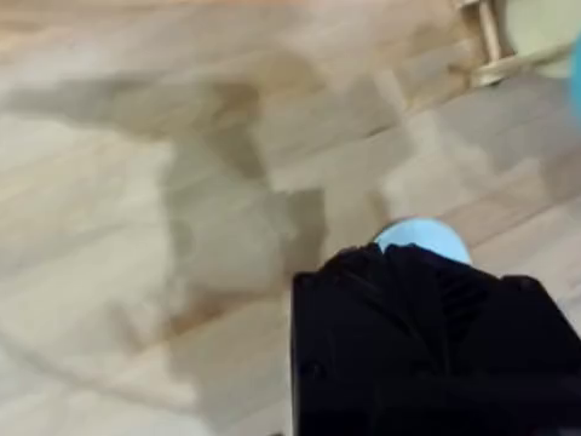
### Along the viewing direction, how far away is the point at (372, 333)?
0.141 metres

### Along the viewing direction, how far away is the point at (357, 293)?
0.161 metres

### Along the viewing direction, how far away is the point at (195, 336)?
0.339 metres

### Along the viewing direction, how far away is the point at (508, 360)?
0.133 metres

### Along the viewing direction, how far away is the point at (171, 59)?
0.312 metres

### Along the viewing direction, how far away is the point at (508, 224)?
0.423 metres

